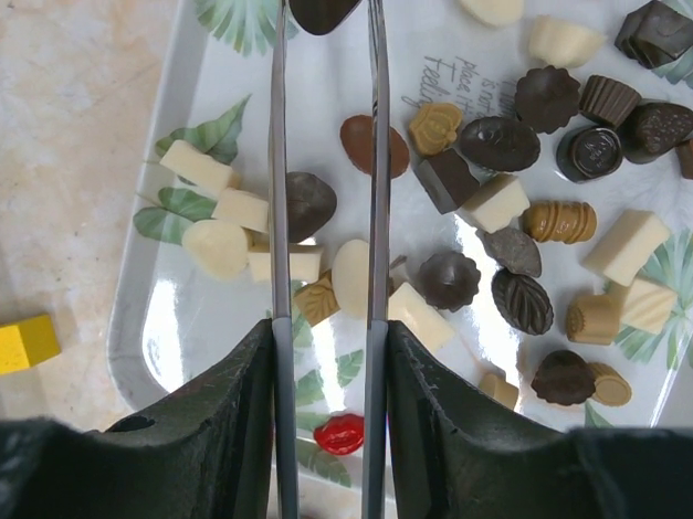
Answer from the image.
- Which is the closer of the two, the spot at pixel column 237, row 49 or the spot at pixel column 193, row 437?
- The spot at pixel column 193, row 437.
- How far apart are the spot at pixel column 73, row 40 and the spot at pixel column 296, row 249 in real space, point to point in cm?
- ~16.8 cm.
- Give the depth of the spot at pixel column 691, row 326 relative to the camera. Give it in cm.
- ~24.6 cm.
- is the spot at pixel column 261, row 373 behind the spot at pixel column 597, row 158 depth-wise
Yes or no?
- No.
